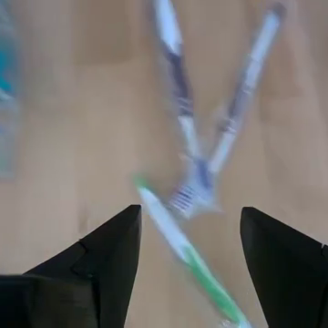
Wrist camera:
distance from fingertips to the green toothbrush @ (182, 248)?
106 mm
